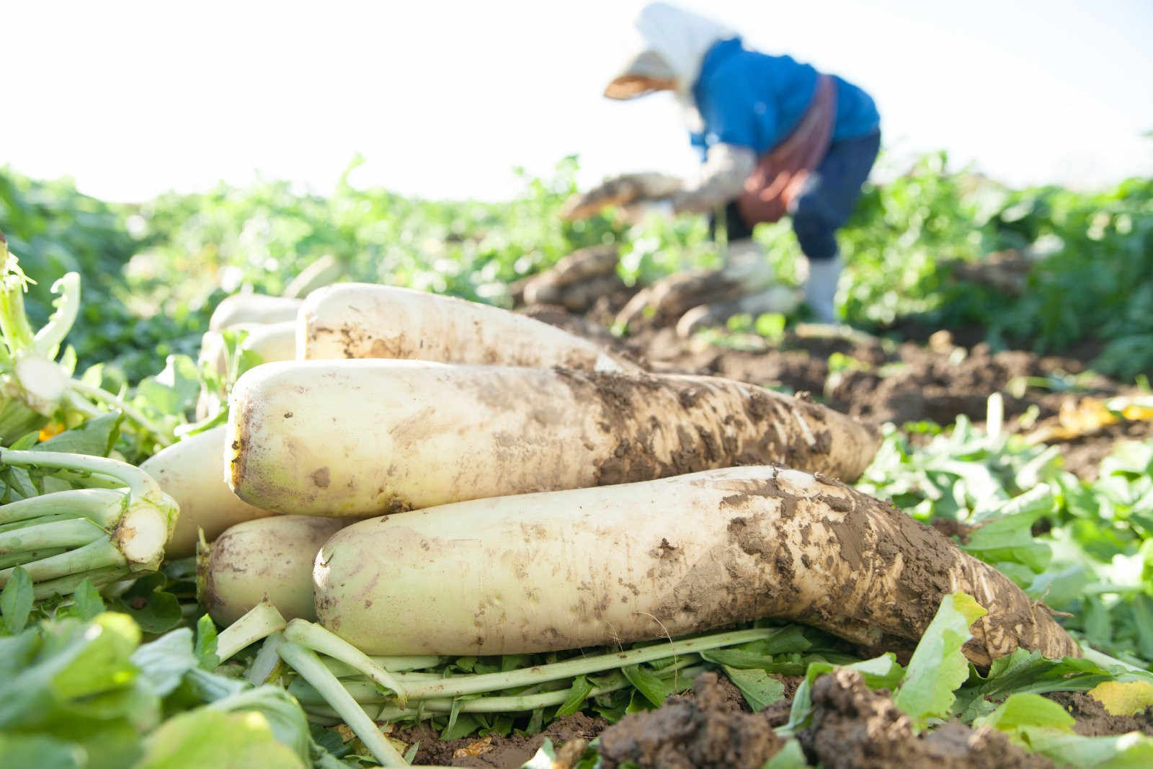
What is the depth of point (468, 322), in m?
0.632
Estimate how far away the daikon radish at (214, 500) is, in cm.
58.6
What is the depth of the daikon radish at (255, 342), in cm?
65.3
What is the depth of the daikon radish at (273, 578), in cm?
54.5
